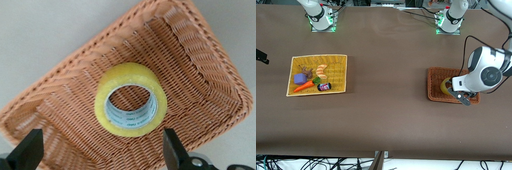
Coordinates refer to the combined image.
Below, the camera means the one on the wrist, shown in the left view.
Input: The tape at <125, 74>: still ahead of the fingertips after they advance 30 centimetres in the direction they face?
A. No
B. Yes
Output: A. No
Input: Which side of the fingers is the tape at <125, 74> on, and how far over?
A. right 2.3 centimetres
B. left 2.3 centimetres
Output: A. right 2.3 centimetres
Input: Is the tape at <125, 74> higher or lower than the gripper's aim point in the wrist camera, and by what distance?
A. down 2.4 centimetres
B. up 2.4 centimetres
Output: B. up 2.4 centimetres
